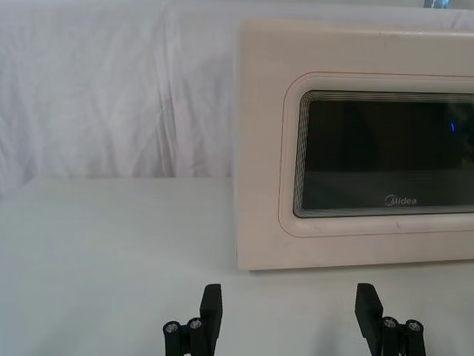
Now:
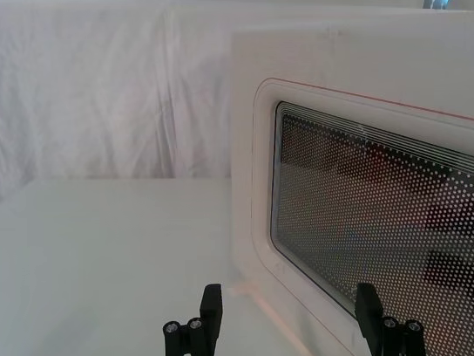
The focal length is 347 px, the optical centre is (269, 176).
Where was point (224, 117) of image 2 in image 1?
[224, 116]
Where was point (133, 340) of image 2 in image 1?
[134, 339]
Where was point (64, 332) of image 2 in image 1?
[65, 330]
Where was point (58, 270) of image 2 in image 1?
[59, 269]
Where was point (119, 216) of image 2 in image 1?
[120, 215]
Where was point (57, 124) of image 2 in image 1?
[57, 123]
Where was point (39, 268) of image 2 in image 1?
[39, 267]
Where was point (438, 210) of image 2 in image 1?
moved
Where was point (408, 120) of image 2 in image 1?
moved
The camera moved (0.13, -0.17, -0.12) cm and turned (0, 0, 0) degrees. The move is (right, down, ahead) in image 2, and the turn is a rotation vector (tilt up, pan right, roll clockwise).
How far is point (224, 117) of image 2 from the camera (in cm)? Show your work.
Same point in image 1: (224, 116)
Lens distortion: small
Without the rotation = (224, 116) rotated by (0, 0, 0) degrees = (224, 116)
Parallax in y = 116 − 117 = -1 px, too small to triangulate
Depth by eye ≈ 66.4 cm
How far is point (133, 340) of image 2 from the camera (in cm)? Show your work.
Same point in image 1: (134, 339)
Lens distortion: small
Without the rotation = (134, 339) rotated by (0, 0, 0) degrees = (134, 339)
Parallax in x = 134 − 133 = 1 px, too small to triangulate
Depth by eye ≈ 30.2 cm
